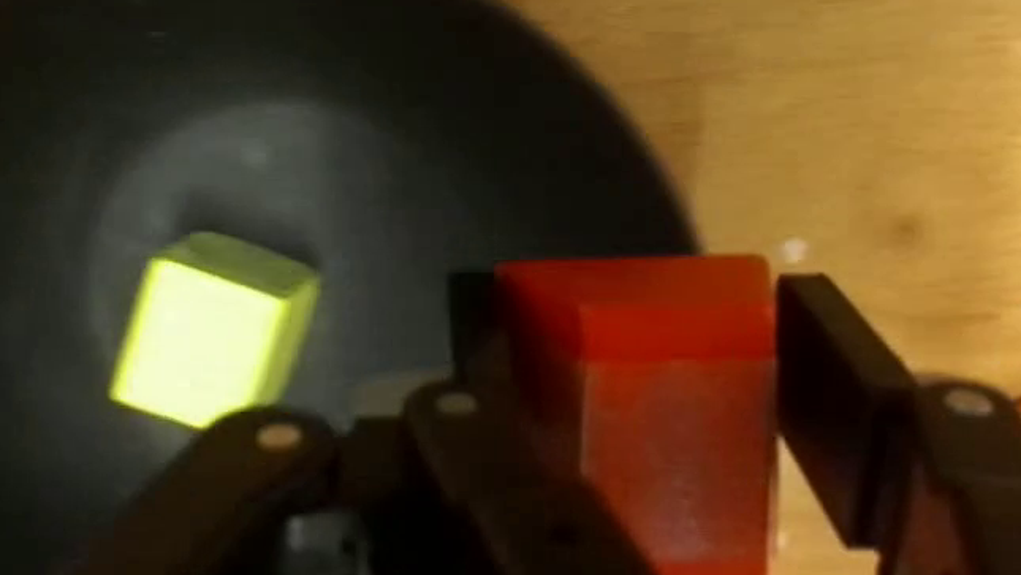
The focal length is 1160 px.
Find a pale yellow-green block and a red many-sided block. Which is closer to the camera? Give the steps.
Pale yellow-green block: at (228, 297), depth ~ 23.7 cm
Red many-sided block: at (643, 331), depth ~ 14.2 cm
Depths: 14.2 < 23.7
Answer: red many-sided block
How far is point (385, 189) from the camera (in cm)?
26.2
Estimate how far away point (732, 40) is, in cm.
25.5
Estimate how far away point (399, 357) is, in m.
0.28
